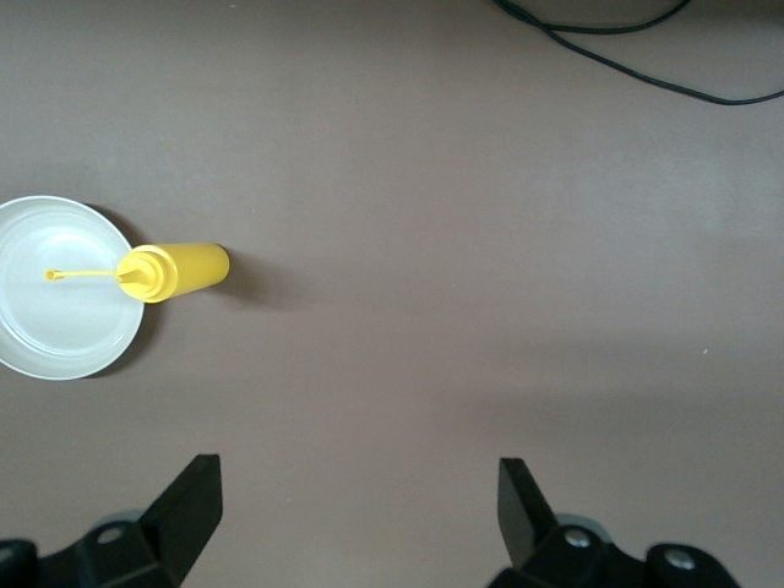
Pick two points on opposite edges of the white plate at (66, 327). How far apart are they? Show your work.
Actual size ≈ 19.1 cm
Edge pixels: (72, 201), (72, 377)
Size in the image = 377 - 201 = 176 px
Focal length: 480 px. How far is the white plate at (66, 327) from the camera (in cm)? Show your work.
Depth = focal length · actual size / size in the image = 480 · 19.1 / 176 = 52.1 cm
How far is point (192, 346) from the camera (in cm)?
53.5
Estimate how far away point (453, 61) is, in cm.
50.2
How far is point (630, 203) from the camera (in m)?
0.52
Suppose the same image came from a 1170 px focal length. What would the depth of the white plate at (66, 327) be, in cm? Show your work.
Depth = focal length · actual size / size in the image = 1170 · 19.1 / 176 = 127.0 cm
